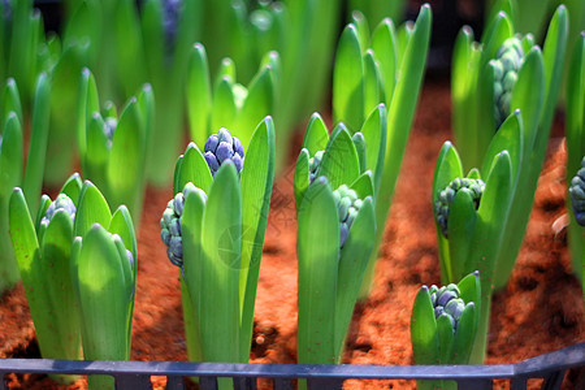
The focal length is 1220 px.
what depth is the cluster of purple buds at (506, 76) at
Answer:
70.6 cm from the camera.
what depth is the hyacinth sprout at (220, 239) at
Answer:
57.4 cm from the camera.
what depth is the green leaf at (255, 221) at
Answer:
60.6 cm from the camera.
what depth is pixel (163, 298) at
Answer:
74.2 cm from the camera.
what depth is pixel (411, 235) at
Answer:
80.1 cm from the camera.
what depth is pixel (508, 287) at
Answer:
74.3 cm from the camera.
